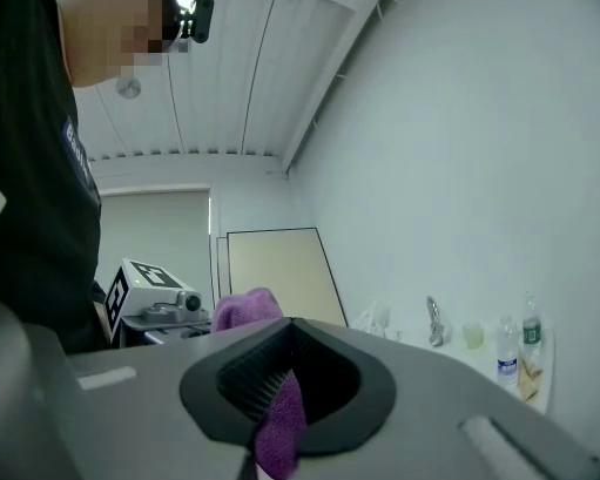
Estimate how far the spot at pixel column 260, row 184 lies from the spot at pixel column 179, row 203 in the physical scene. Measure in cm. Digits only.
109.8
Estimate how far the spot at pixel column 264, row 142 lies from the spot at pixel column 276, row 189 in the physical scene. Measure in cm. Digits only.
62.8
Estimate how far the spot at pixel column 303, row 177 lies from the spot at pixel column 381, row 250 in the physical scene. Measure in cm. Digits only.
137.2
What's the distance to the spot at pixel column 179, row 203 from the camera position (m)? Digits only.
2.012
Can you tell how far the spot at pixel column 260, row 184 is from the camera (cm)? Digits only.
222.5
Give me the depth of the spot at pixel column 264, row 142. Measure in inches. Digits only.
80.8
